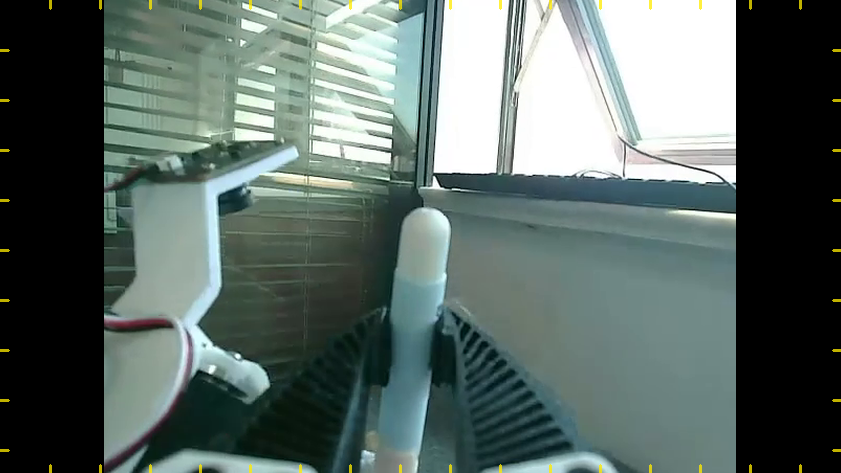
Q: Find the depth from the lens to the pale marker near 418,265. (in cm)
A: 11.5 cm
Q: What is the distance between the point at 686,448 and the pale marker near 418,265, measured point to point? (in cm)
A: 43.8 cm
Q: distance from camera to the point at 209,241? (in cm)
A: 13.6 cm
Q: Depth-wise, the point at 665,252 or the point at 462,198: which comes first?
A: the point at 665,252
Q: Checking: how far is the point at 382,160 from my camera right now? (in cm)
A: 70.7 cm
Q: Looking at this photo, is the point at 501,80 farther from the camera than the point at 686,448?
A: yes
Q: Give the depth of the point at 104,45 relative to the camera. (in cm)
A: 50.8 cm
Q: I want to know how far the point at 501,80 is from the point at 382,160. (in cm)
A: 25.0 cm
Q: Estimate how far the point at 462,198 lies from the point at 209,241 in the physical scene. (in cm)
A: 49.7 cm
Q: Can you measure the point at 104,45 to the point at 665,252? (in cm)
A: 60.5 cm
